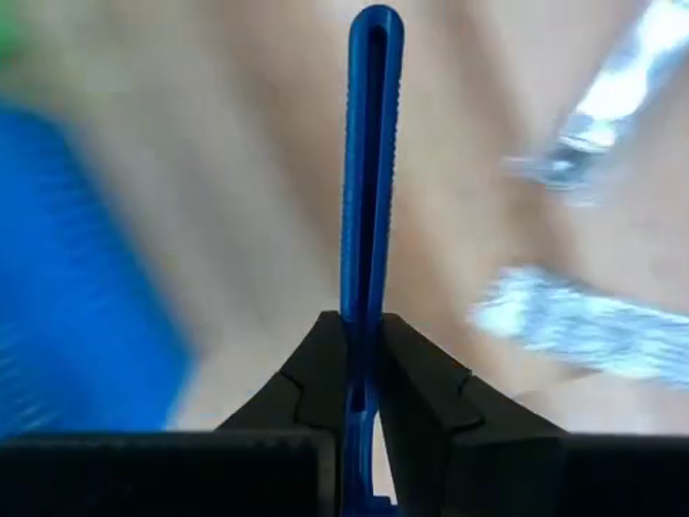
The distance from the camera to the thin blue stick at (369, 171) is 0.081 meters.
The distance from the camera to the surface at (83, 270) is 0.206 meters.
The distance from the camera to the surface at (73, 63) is 0.184 meters.
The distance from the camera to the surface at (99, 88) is 0.185 meters.
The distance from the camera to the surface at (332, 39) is 0.167 meters.
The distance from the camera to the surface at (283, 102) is 0.175 meters.
